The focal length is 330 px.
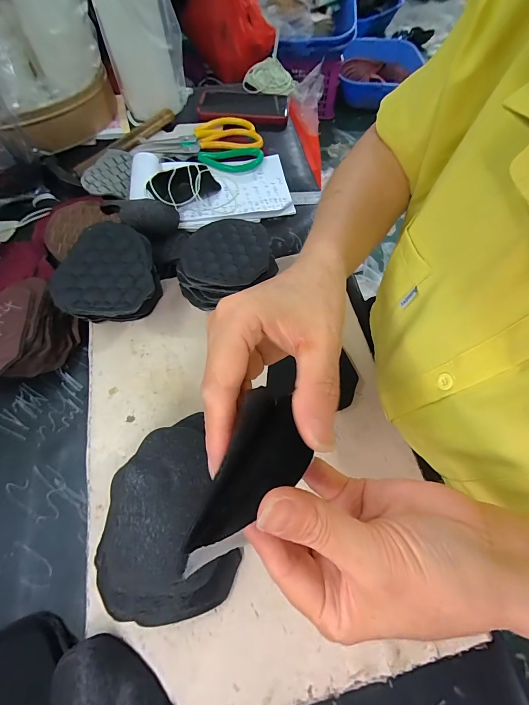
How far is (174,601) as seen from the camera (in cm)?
25.5

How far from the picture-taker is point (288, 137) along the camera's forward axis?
22.60 inches

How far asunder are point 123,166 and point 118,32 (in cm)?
18.4

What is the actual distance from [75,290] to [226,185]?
28.8 cm

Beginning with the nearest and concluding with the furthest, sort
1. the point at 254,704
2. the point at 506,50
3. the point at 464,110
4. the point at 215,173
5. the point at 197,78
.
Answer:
1. the point at 506,50
2. the point at 464,110
3. the point at 254,704
4. the point at 215,173
5. the point at 197,78

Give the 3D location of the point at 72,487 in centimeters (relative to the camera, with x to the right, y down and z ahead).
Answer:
(-18.6, 12.8, 34.1)

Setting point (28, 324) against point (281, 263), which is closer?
point (28, 324)

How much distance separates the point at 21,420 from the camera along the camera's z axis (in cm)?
37.0

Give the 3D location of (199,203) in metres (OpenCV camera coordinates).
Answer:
(-0.094, -0.220, 0.470)

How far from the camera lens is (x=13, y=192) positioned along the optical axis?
0.491 metres

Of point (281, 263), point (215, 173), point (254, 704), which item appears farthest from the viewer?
point (215, 173)

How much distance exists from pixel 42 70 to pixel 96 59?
0.087m

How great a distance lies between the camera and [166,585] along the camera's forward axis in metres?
0.249

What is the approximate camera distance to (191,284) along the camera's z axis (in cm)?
33.4

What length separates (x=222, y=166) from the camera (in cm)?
51.3

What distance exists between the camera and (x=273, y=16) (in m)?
1.593

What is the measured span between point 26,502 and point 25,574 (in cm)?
5.9

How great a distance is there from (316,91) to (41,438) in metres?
0.755

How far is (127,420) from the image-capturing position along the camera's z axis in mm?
338

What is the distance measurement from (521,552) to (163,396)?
296 millimetres

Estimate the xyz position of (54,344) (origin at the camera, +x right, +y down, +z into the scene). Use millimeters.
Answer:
(-228, -11, 369)

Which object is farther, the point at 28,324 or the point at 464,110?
the point at 28,324

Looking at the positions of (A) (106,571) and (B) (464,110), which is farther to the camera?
(A) (106,571)
